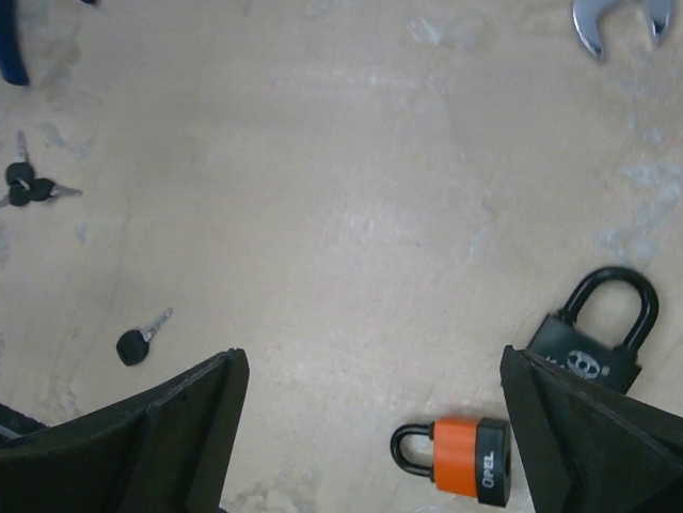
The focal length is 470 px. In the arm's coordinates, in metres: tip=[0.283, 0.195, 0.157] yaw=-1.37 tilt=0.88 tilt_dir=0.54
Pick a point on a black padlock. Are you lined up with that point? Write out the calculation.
Black padlock: at (603, 363)
Where the gripper would land if lowered vertically: (464, 305)
Offset right in the picture: about 0.075 m
Offset up in the picture: about -0.026 m
Picture right, in the arm's axes = (cos(yaw), sin(yaw)) = (cos(-1.37), sin(-1.37)) = (0.199, -0.980)
Picture up, in the arm's axes = (-sin(yaw), cos(yaw)) = (0.980, 0.199)
Move = offset right * picture right + offset up * picture up = 0.075 * (0.199, -0.980) + (-0.026) * (0.980, 0.199) = (-0.011, -0.079) m
Goal = tip + move = (0.283, 0.195) + (-0.011, -0.079) = (0.272, 0.116) m
Distance to move = sqrt((-0.011)^2 + (-0.079)^2) = 0.080 m
Lined up (within 0.02 m)? 0.080 >= 0.02, so no
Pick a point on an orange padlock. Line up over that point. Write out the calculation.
Orange padlock: at (467, 472)
Where the gripper would land if lowered vertically: (464, 305)
Offset right in the picture: about 0.007 m
Offset up in the picture: about -0.093 m
Picture right, in the arm's axes = (cos(yaw), sin(yaw)) = (cos(-1.37), sin(-1.37)) = (0.199, -0.980)
Picture up, in the arm's axes = (-sin(yaw), cos(yaw)) = (0.980, 0.199)
Move = offset right * picture right + offset up * picture up = 0.007 * (0.199, -0.980) + (-0.093) * (0.980, 0.199) = (-0.090, -0.025) m
Goal = tip + move = (0.283, 0.195) + (-0.090, -0.025) = (0.193, 0.170) m
Distance to move = sqrt((-0.090)^2 + (-0.025)^2) = 0.093 m
Lined up before the move (within 0.02 m)? 0.093 >= 0.02, so no
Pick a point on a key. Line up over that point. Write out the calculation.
Key: at (47, 189)
Where the gripper would land if lowered vertically: (464, 305)
Offset right in the picture: about -0.362 m
Offset up in the picture: about 0.089 m
Picture right, in the arm's axes = (cos(yaw), sin(yaw)) = (cos(-1.37), sin(-1.37)) = (0.199, -0.980)
Picture up, in the arm's axes = (-sin(yaw), cos(yaw)) = (0.980, 0.199)
Move = offset right * picture right + offset up * picture up = -0.362 * (0.199, -0.980) + 0.089 * (0.980, 0.199) = (0.015, 0.372) m
Goal = tip + move = (0.283, 0.195) + (0.015, 0.372) = (0.298, 0.567) m
Distance to move = sqrt(0.015^2 + 0.372^2) = 0.372 m
Lined up before the move (within 0.02 m)? 0.372 >= 0.02, so no
